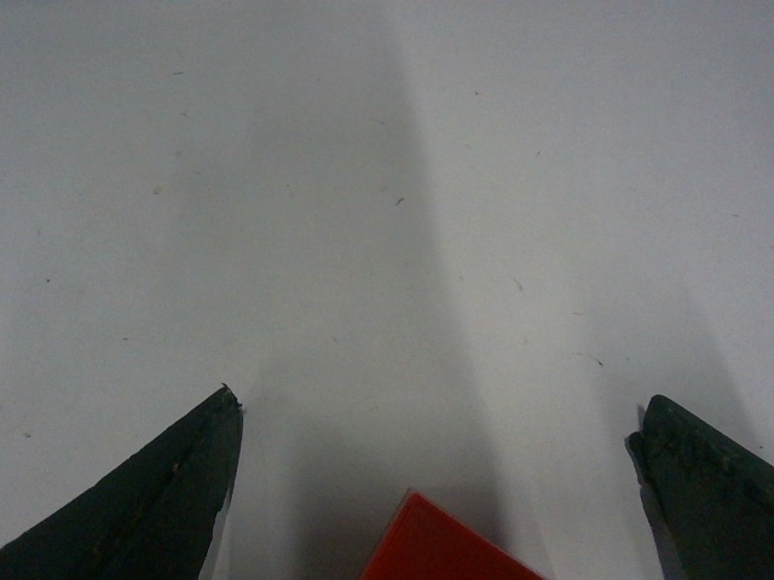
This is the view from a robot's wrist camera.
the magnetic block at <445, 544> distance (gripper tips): 31 millimetres.
